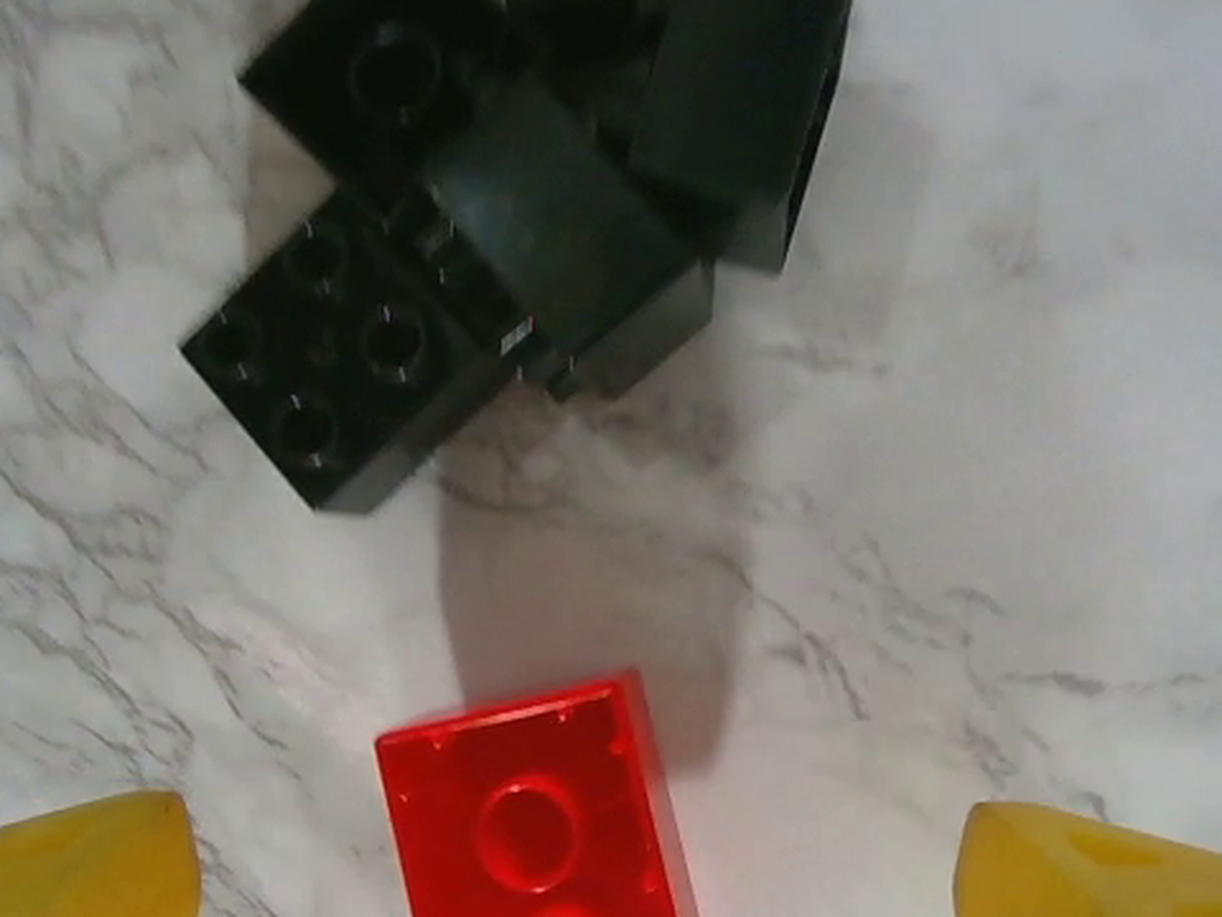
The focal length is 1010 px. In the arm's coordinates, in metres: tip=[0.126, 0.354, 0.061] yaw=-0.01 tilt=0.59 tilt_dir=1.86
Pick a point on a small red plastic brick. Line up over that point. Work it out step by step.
Small red plastic brick: at (530, 806)
Going straight down, the gripper lands at: (621, 797)
Gap right in the picture: about -0.011 m
Gap up in the picture: about -0.001 m
Picture right, in the arm's axes = (cos(yaw), sin(yaw)) = (cos(-0.01), sin(-0.01)) = (1.000, -0.010)
Picture up, in the arm's axes = (-sin(yaw), cos(yaw)) = (0.010, 1.000)
Move = gap right * picture right + gap up * picture up = -0.011 * (1.000, -0.010) + (-0.001) * (0.010, 1.000) = (-0.011, -0.001) m
New position = tip + move = (0.126, 0.354) + (-0.011, -0.001) = (0.115, 0.353) m
Distance to move = sqrt((-0.011)^2 + (-0.001)^2) = 0.011 m
Lined up before moving (within 0.02 m)? 0.011 < 0.02, so yes
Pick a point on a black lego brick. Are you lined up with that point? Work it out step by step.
Black lego brick: at (344, 368)
Going straight down, the gripper lands at: (621, 797)
Gap right in the picture: about -0.037 m
Gap up in the picture: about 0.054 m
Picture right, in the arm's axes = (cos(yaw), sin(yaw)) = (cos(-0.01), sin(-0.01)) = (1.000, -0.010)
Picture up, in the arm's axes = (-sin(yaw), cos(yaw)) = (0.010, 1.000)
Move = gap right * picture right + gap up * picture up = -0.037 * (1.000, -0.010) + 0.054 * (0.010, 1.000) = (-0.036, 0.054) m
New position = tip + move = (0.126, 0.354) + (-0.036, 0.054) = (0.090, 0.408) m
Distance to move = sqrt((-0.036)^2 + 0.054^2) = 0.065 m
Lined up (within 0.02 m)? 0.065 >= 0.02, so no
